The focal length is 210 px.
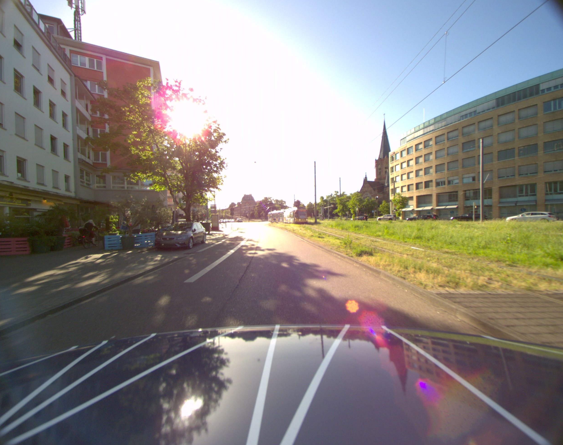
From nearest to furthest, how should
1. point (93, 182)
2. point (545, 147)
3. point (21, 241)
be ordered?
point (21, 241) → point (93, 182) → point (545, 147)

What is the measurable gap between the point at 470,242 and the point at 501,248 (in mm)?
1447

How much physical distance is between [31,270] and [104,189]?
22.6 metres

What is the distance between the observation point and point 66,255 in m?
10.1

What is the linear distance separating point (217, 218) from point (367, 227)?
20471 millimetres

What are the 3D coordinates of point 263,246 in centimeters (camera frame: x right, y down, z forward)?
(-108, 139, 1195)

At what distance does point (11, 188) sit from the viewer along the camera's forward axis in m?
11.7

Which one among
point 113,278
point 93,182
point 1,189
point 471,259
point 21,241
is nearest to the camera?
point 113,278

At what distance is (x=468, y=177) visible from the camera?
46.0m

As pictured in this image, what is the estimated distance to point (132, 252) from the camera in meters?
10.7

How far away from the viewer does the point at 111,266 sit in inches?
300

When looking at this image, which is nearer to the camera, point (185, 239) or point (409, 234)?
point (185, 239)

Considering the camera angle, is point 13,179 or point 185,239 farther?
point 13,179

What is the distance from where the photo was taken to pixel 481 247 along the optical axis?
8.34 metres

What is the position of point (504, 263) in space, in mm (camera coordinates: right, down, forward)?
(6504, 1200, 6142)

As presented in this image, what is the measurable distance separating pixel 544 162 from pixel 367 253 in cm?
5427

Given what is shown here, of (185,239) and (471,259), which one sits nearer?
(471,259)

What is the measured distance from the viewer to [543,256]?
5.94 meters

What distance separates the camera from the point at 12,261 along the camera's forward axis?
8805mm

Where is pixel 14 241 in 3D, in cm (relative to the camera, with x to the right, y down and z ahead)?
(-1288, 92, 972)

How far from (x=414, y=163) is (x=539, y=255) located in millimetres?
61388

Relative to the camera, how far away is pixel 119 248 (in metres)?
11.4

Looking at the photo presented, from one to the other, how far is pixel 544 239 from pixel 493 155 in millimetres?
46949
